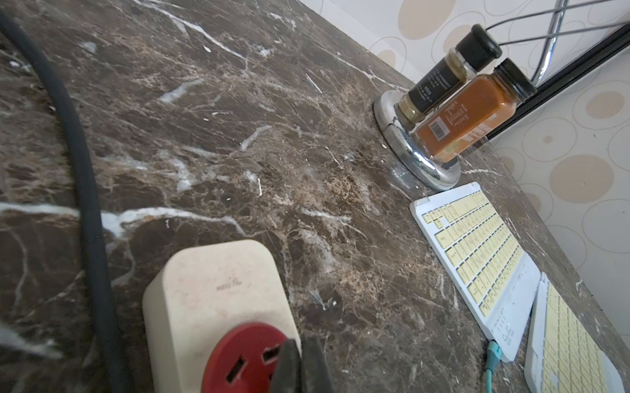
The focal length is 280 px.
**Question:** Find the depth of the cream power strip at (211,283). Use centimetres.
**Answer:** 10.0

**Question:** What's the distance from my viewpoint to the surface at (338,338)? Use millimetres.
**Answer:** 159

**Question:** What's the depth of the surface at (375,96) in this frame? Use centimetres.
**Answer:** 40.0

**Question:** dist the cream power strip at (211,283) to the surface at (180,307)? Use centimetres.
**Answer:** 1.3

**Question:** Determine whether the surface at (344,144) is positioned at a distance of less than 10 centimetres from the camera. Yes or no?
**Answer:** no

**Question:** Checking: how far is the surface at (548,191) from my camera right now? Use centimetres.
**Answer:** 72.4

